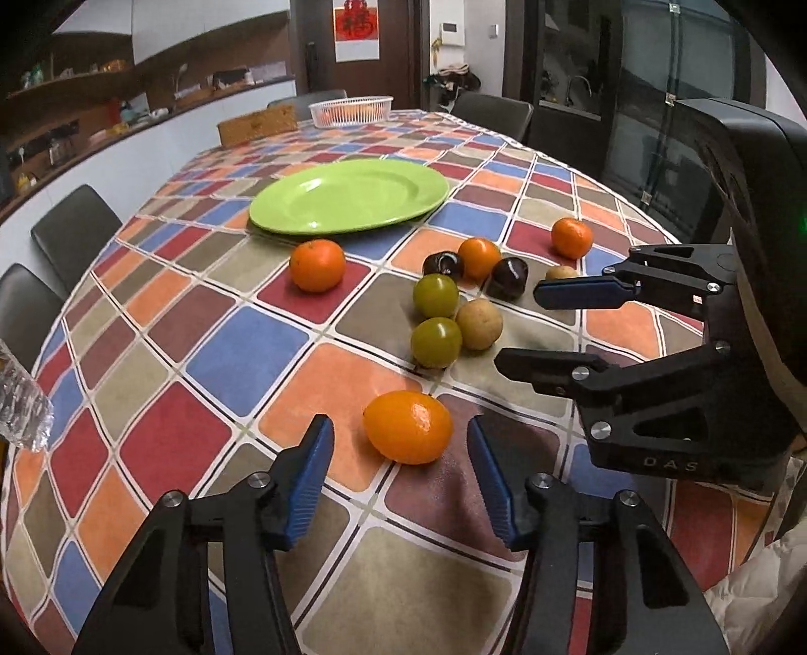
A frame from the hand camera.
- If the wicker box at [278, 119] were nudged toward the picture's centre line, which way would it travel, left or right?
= right
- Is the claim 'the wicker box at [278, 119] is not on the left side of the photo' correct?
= no
